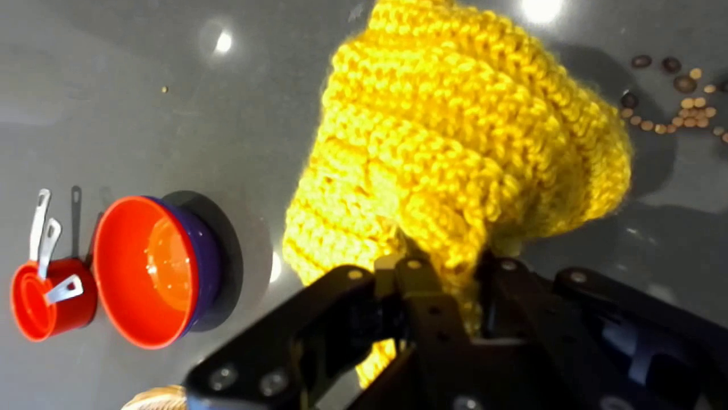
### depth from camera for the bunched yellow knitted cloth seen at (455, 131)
About 13.7 cm.

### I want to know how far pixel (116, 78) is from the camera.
Close to 45.1 cm.

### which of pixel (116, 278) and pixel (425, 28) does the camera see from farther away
Probably pixel (116, 278).

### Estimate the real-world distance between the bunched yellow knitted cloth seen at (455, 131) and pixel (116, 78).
Approximately 44.7 cm.

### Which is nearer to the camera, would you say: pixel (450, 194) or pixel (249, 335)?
Should be pixel (249, 335).

